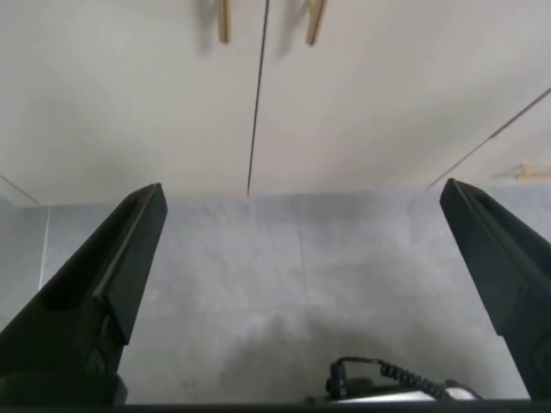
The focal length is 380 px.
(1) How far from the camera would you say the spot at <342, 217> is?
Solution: 0.854 metres
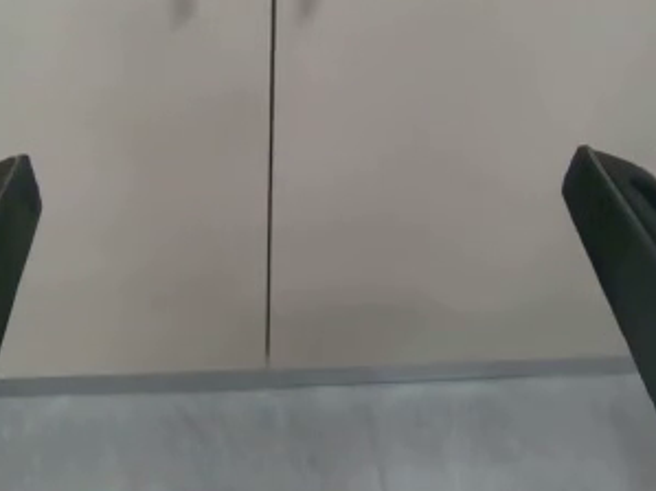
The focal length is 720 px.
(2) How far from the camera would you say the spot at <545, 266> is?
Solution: 0.685 metres
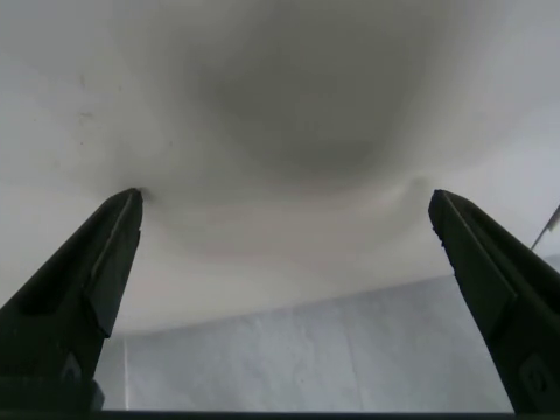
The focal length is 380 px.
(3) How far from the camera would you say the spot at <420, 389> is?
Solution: 0.580 metres
